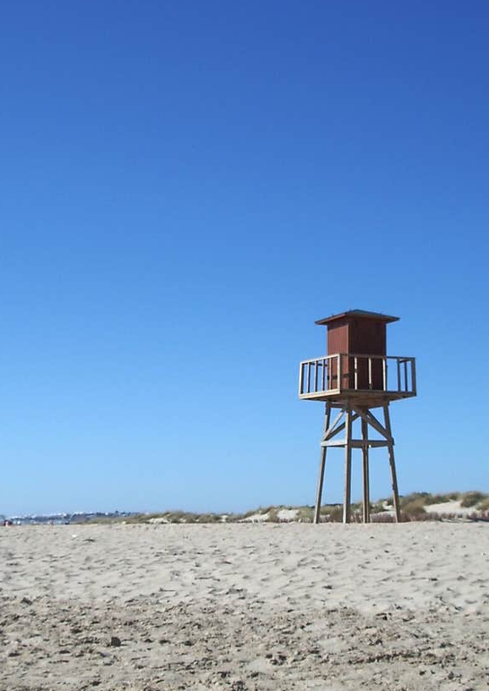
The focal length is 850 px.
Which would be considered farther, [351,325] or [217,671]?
[351,325]

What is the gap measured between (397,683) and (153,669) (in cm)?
176

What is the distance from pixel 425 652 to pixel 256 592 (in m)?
3.01

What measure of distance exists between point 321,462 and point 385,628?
1327 centimetres

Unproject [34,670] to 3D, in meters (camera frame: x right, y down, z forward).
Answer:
(-1.54, 2.38, 6.11)

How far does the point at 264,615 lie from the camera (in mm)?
7841

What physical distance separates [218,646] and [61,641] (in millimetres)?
1349

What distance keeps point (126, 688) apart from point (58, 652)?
119 centimetres

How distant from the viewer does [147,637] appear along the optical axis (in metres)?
7.02

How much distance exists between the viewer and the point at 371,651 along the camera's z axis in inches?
251

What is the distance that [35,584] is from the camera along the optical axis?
1014cm

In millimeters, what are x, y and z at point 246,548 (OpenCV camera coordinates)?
(32, 3023, 12468)

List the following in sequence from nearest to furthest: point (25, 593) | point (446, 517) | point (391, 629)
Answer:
point (391, 629), point (25, 593), point (446, 517)

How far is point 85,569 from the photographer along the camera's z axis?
11199mm

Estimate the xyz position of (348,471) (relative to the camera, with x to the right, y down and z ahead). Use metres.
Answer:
(2.37, 2.87, 19.12)

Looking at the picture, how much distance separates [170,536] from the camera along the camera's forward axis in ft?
49.2

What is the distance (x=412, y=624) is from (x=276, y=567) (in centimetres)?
352

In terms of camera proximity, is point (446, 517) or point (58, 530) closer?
point (58, 530)

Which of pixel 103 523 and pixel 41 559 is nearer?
pixel 41 559

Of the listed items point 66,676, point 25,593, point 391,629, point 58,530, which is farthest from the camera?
point 58,530

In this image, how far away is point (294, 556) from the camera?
11.4m

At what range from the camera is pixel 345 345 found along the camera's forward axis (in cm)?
1959

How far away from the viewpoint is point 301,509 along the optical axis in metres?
27.7
